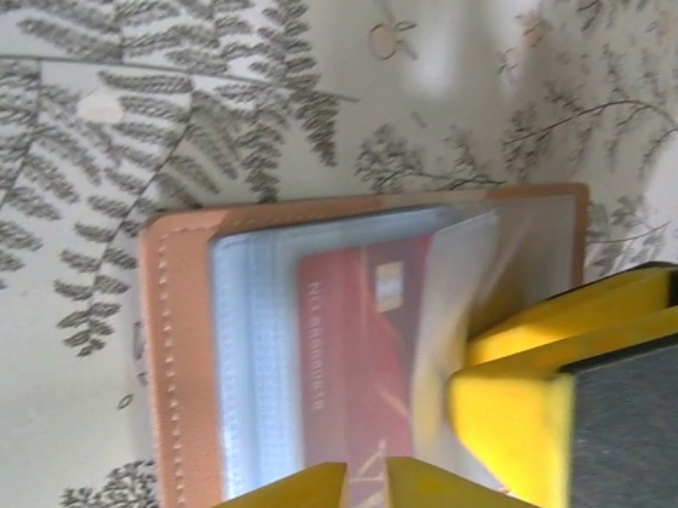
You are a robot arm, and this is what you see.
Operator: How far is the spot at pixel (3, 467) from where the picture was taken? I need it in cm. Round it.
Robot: 9 cm
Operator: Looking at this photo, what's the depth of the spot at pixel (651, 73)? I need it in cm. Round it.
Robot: 23 cm
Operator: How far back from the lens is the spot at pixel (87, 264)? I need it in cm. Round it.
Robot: 10 cm
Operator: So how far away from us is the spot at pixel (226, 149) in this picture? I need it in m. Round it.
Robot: 0.11 m
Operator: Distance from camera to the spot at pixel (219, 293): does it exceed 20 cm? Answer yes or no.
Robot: No
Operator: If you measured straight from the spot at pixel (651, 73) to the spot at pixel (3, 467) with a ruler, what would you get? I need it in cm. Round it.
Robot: 25 cm
